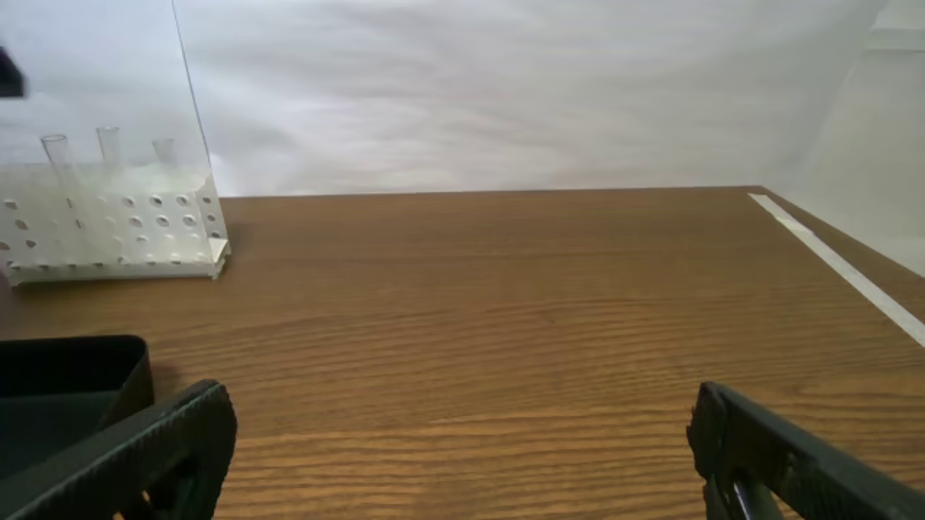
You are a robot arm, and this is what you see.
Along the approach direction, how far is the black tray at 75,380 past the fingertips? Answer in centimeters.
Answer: About 13.2 centimeters along the axis.
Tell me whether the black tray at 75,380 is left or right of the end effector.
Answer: Left, no doubt.
